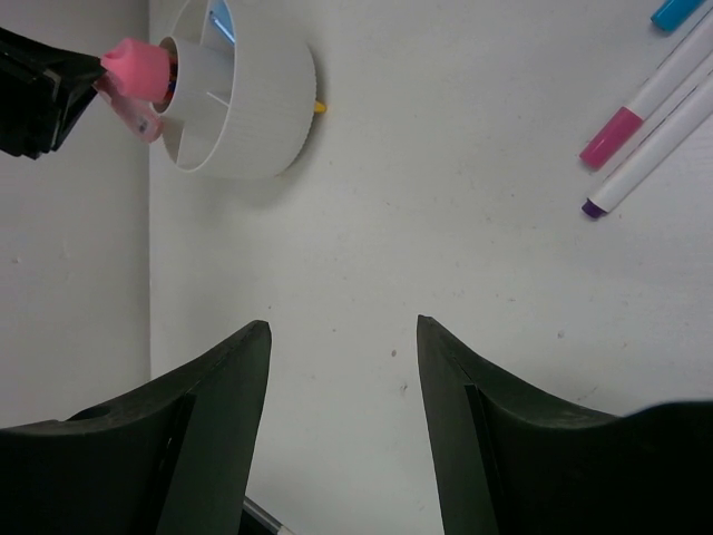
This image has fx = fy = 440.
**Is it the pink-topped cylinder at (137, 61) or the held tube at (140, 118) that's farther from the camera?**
Looks like the held tube.

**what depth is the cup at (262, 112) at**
Roughly 34.5cm.

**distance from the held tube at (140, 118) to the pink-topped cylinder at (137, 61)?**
Just about 5.9cm.

